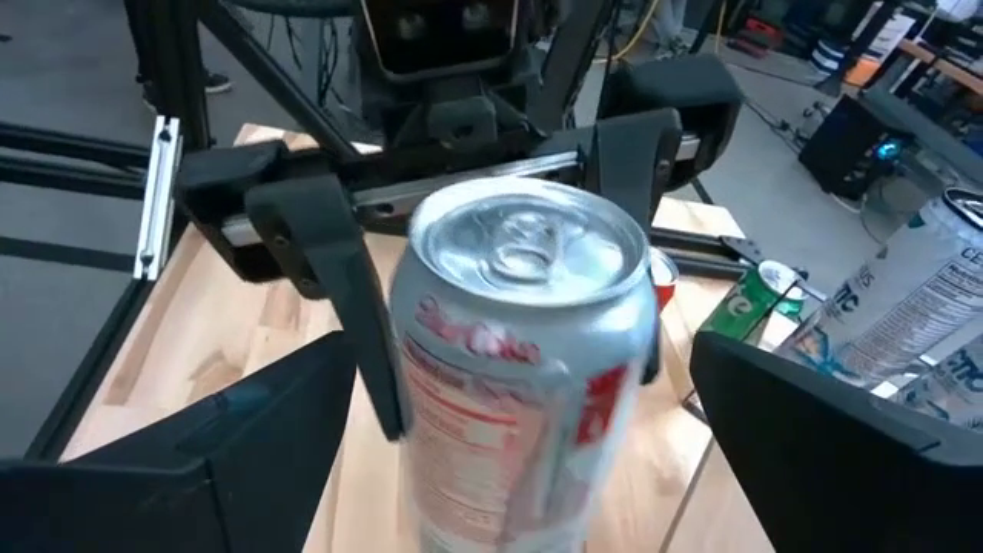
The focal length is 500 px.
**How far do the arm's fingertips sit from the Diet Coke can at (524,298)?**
About 18 mm

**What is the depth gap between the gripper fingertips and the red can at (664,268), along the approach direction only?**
About 343 mm

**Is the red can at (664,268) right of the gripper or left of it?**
Right

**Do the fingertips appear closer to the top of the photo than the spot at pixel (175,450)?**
Yes

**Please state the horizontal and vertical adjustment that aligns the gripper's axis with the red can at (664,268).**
153 mm to the right, then 106 mm down

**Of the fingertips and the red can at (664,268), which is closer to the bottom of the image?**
The fingertips

